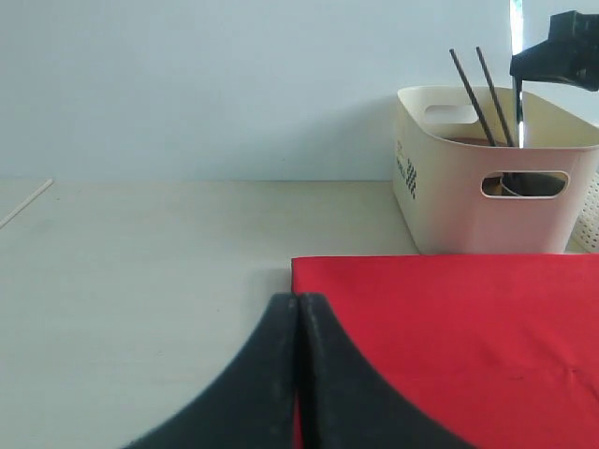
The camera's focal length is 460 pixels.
Question: From this vantage point, how far off is the worktop at pixel (x=140, y=282)?
A. 290 mm
B. 478 mm
Answer: B

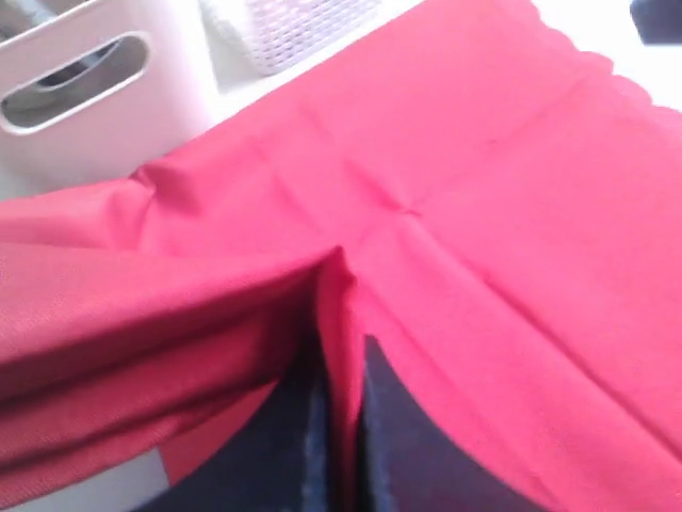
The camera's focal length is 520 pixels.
Question: From this vantage point, how far off is the red cloth at pixel (x=490, y=192)?
A. 342 mm
B. 209 mm
Answer: A

